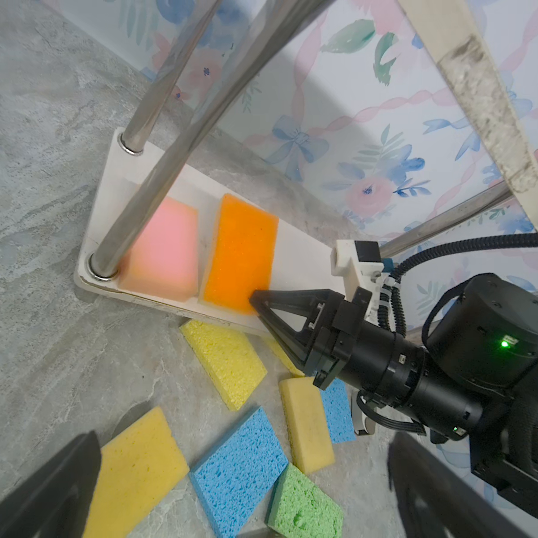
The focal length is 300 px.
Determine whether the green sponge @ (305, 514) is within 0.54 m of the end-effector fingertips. Yes
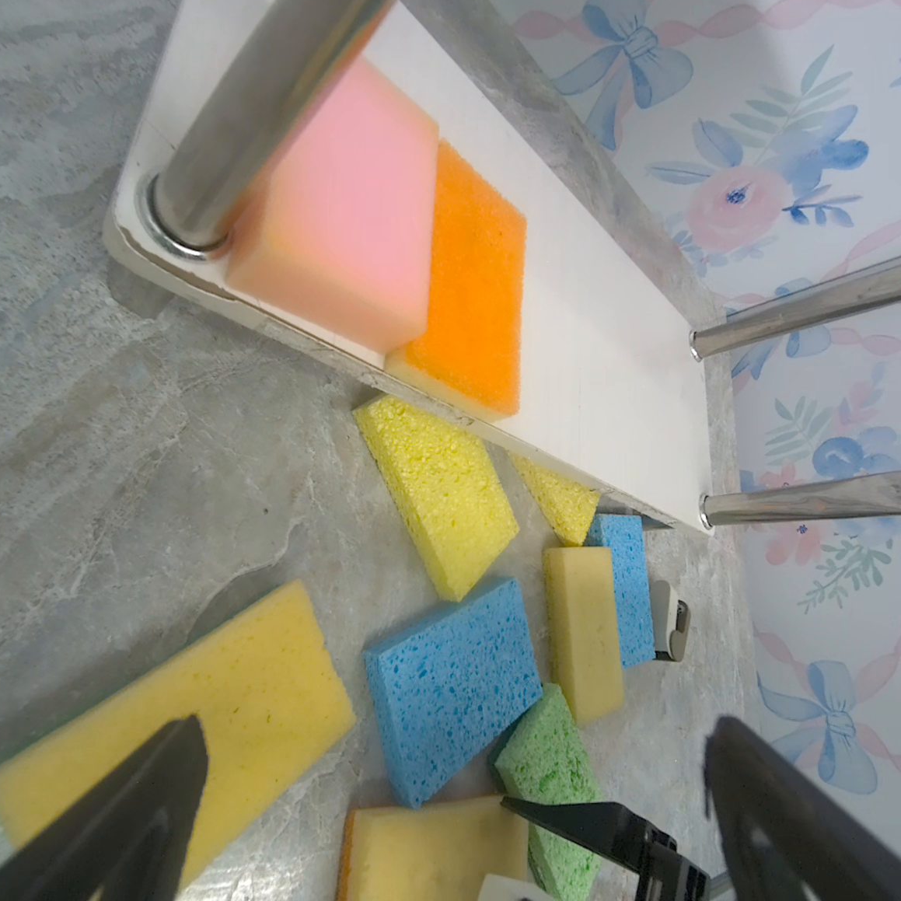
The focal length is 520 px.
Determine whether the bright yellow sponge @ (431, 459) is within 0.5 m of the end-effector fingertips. Yes
